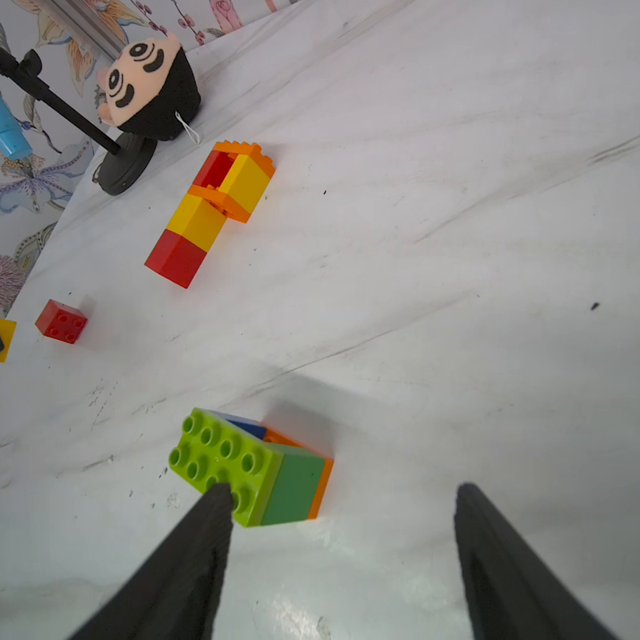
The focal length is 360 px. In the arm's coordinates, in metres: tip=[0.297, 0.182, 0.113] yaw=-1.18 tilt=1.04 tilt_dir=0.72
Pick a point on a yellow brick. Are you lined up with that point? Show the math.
Yellow brick: pixel (199, 221)
Going straight down, the gripper lands at: (444, 512)
Error right in the picture ≈ -0.194 m
Error up in the picture ≈ 0.223 m
Picture right, in the arm's axes = (cos(yaw), sin(yaw)) = (cos(-1.18), sin(-1.18)) = (0.381, -0.925)
Picture up, in the arm's axes = (-sin(yaw), cos(yaw)) = (0.925, 0.381)
Move = error right × picture right + error up × picture up = -0.194 × (0.381, -0.925) + 0.223 × (0.925, 0.381) = (0.132, 0.264) m
New position = tip + move = (0.297, 0.182) + (0.132, 0.264) = (0.429, 0.446) m
Length of the move = √(0.132² + 0.264²) = 0.295 m
Lined up (within 0.02 m)? 0.295 ≥ 0.02, so no
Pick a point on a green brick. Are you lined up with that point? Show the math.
Green brick: pixel (220, 454)
Going straight down, the gripper lands at: (444, 512)
Error right in the picture ≈ -0.089 m
Error up in the picture ≈ 0.023 m
Picture right, in the arm's axes = (cos(yaw), sin(yaw)) = (cos(-1.18), sin(-1.18)) = (0.381, -0.925)
Picture up, in the arm's axes = (-sin(yaw), cos(yaw)) = (0.925, 0.381)
Move = error right × picture right + error up × picture up = -0.089 × (0.381, -0.925) + 0.023 × (0.925, 0.381) = (-0.013, 0.091) m
New position = tip + move = (0.297, 0.182) + (-0.013, 0.091) = (0.284, 0.273) m
Length of the move = √((-0.013)² + 0.091²) = 0.092 m
Lined up (within 0.02 m)? 0.092 ≥ 0.02, so no
